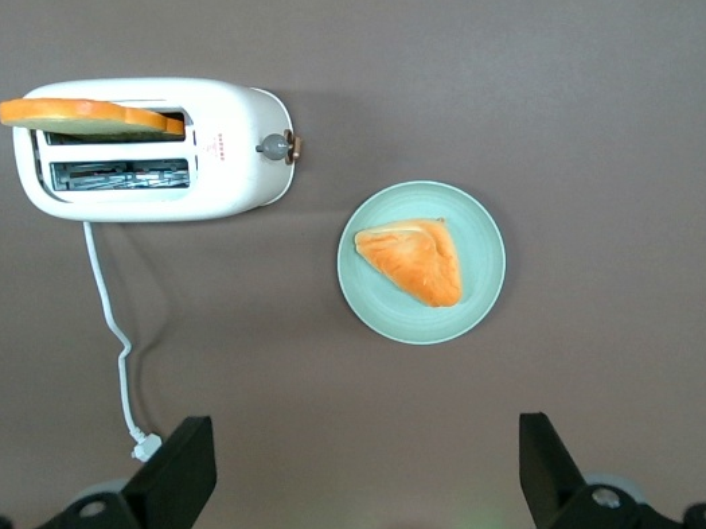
**Question:** Gripper vs the toaster button @ (x=276, y=147) in the camera picture: move up or move down to point straight at it? Tell me briefly.
**Answer:** Up in the wrist-cam view.

**Question:** How far apart sideways are the gripper tips and the toaster button @ (x=276, y=147), and in what direction, in centimeters? Tell me briefly.
**Answer:** Best guess: 10.8 cm left.

**Question:** How far off is the toaster button @ (x=276, y=147) from whoever took this picture, in centimeters? Tell me briefly.
**Answer:** 47.0 cm or so.

